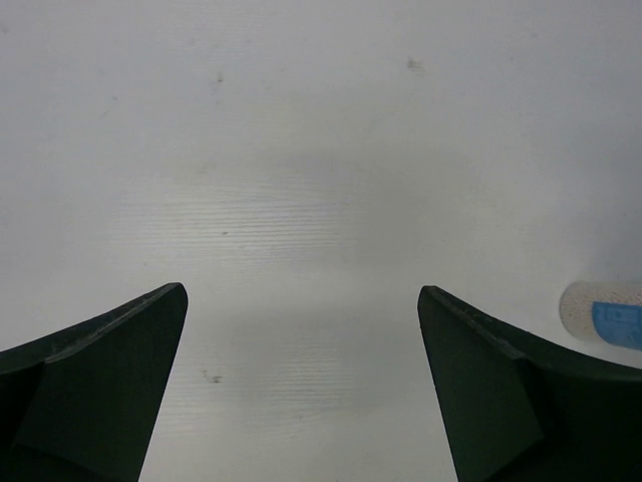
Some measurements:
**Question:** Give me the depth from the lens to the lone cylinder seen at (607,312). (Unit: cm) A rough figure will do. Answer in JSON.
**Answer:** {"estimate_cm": 34}

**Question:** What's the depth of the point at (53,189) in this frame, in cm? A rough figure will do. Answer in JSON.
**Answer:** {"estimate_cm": 34}

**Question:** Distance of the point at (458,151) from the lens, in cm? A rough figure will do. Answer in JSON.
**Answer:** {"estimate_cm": 39}

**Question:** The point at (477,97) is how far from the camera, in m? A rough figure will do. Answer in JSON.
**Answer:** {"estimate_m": 0.39}

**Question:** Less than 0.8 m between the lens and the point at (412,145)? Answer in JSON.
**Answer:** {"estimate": true}

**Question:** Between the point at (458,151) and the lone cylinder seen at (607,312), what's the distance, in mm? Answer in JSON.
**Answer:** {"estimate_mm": 198}

